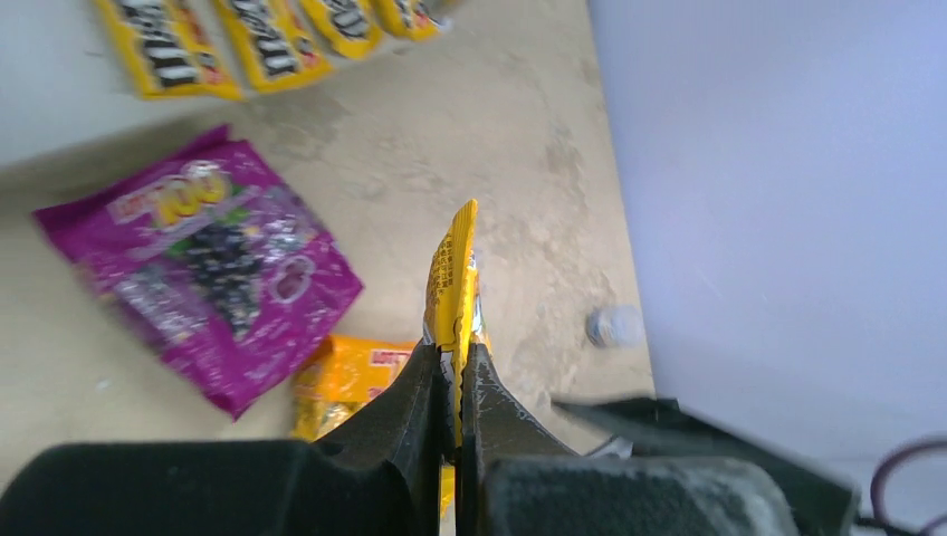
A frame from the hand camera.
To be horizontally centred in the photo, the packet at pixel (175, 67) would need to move right.
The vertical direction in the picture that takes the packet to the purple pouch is down.
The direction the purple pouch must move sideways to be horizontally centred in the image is right.
